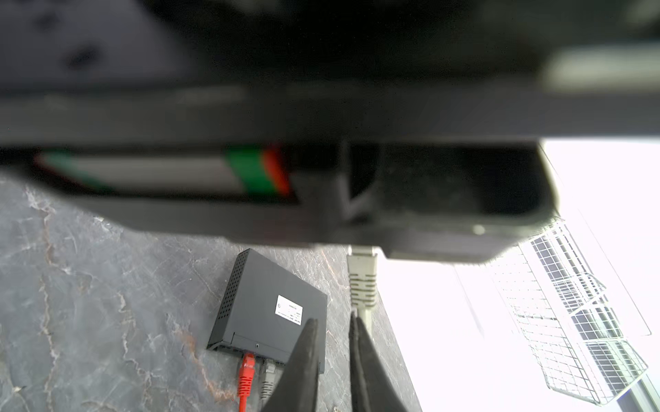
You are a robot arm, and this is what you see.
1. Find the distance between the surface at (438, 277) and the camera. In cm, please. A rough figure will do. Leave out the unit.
57
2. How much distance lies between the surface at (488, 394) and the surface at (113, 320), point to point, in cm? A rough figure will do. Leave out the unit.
69
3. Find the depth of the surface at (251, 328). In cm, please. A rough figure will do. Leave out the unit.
25
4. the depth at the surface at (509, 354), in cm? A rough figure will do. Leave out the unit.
50
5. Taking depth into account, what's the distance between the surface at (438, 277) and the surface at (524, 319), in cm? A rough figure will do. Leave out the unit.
20
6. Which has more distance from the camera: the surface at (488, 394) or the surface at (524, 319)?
surface at (488, 394)
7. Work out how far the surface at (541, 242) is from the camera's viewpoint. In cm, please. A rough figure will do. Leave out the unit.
46
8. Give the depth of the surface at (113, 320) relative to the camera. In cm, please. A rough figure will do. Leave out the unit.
19
